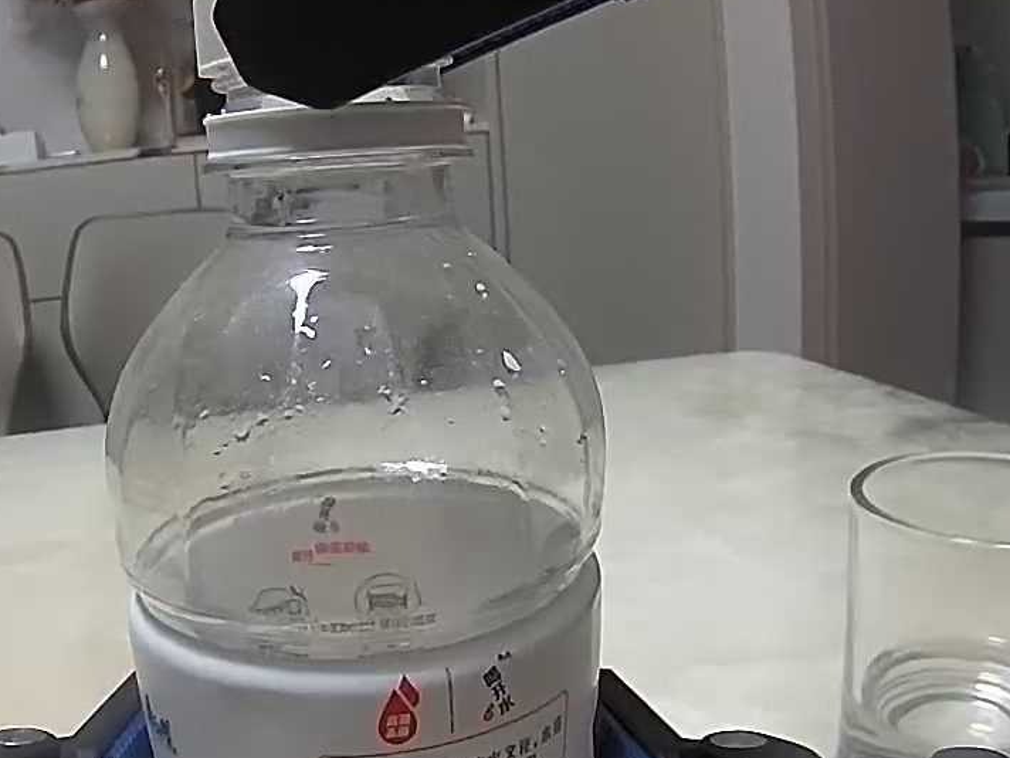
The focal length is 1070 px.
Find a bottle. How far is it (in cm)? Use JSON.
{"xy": [356, 433], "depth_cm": 10.1}
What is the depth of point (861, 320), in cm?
139.7
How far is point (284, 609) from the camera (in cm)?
10.1
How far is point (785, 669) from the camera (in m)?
0.319
